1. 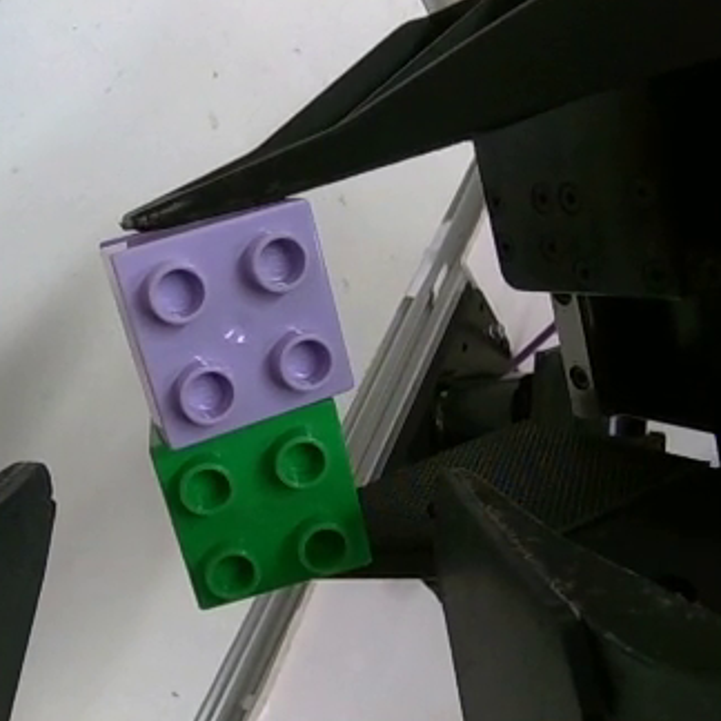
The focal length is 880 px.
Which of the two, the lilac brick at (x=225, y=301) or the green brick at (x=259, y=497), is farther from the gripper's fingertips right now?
lilac brick

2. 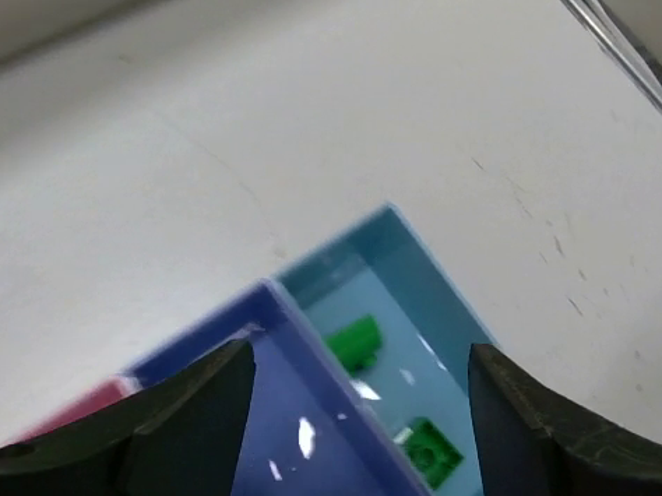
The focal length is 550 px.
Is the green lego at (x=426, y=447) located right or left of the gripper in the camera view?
right

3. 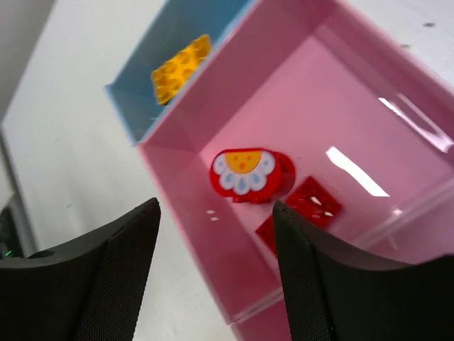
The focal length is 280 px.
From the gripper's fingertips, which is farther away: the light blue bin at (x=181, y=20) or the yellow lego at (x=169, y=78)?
light blue bin

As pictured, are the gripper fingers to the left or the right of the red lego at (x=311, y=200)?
left

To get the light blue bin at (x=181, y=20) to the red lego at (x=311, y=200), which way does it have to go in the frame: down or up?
down

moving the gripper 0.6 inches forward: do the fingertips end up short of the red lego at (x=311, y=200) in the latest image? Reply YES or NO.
YES

